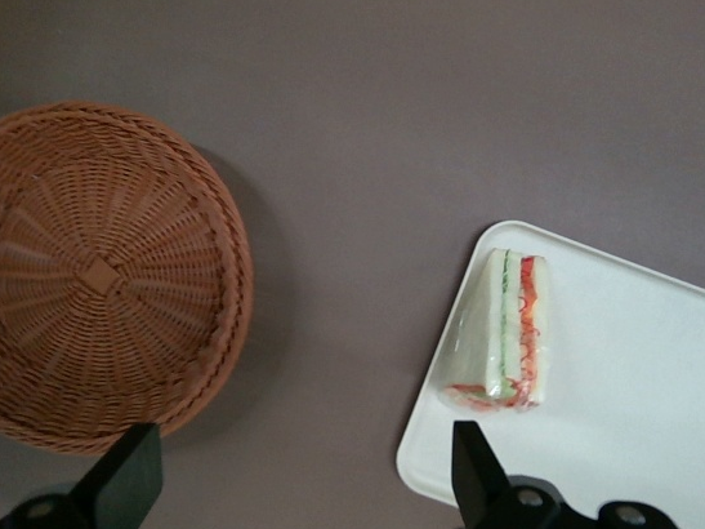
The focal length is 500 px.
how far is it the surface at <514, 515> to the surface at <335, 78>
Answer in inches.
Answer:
16.4 in
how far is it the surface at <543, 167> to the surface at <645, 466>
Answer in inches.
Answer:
11.4 in
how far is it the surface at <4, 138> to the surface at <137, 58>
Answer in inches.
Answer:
5.1 in
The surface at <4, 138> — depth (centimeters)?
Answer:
41.9 cm
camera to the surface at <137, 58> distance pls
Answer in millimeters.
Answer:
460 mm
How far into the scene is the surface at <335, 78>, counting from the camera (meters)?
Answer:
0.449 m
